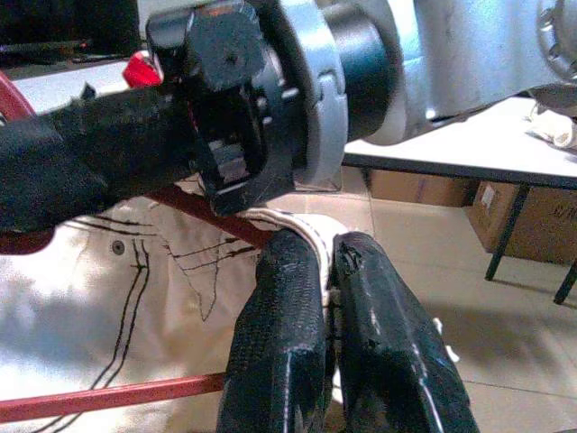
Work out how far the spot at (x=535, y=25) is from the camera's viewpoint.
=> 10.4 centimetres
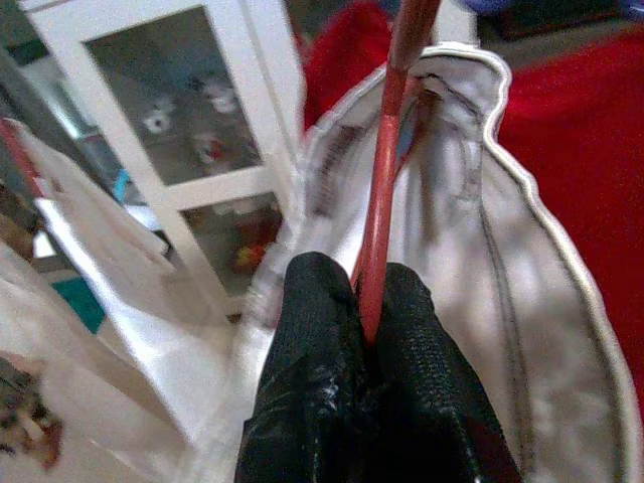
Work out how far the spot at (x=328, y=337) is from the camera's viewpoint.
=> 6.3 centimetres
